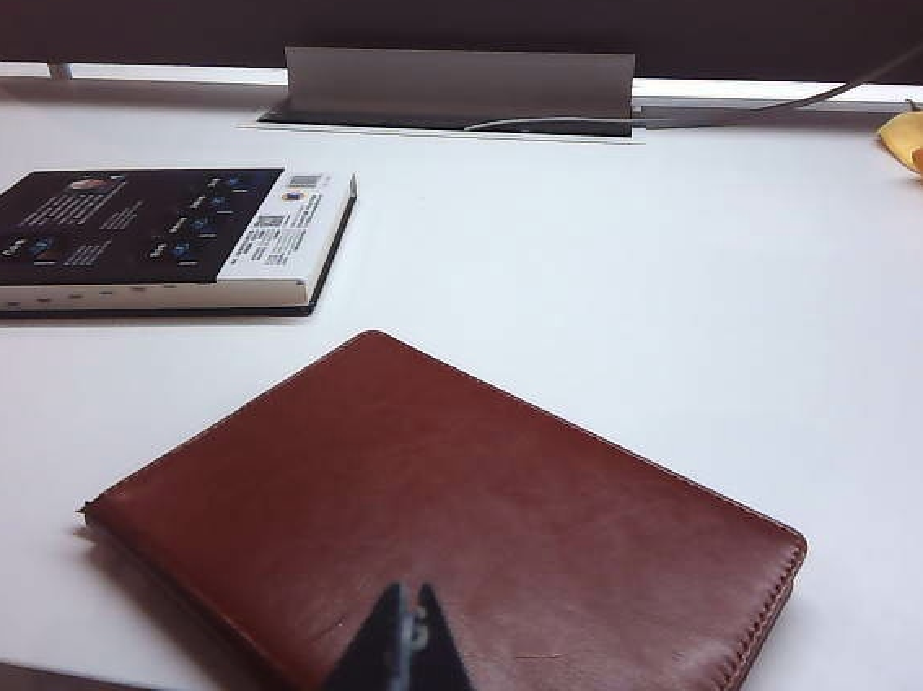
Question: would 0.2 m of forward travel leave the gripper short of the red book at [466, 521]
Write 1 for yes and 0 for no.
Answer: 0

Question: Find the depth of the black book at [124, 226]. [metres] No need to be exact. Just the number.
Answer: 0.48

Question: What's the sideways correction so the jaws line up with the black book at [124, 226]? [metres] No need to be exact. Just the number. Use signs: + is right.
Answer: -0.22

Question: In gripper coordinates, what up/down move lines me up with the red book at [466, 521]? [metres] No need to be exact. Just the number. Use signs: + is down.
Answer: 0.12

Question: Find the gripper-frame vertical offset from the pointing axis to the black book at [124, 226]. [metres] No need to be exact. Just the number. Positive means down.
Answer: 0.13

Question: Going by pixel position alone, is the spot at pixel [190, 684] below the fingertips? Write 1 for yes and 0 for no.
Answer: 1

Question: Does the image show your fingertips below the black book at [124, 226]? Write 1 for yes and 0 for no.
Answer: 1

